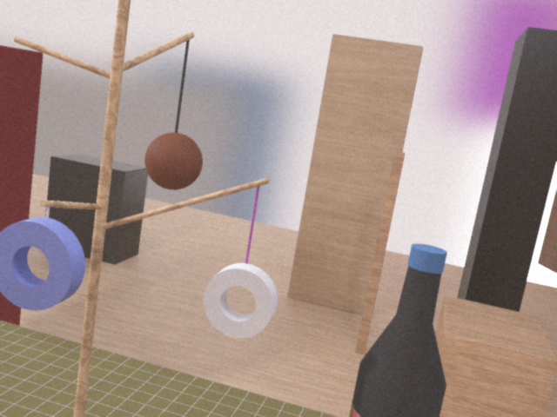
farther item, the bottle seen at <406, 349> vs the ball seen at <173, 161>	the ball
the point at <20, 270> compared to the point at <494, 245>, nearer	the point at <20, 270>
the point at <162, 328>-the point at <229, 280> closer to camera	the point at <229, 280>
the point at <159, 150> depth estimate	673 millimeters
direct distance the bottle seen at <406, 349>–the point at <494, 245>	2331 millimeters
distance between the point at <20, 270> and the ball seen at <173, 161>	237 millimeters
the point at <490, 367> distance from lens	1923 millimeters
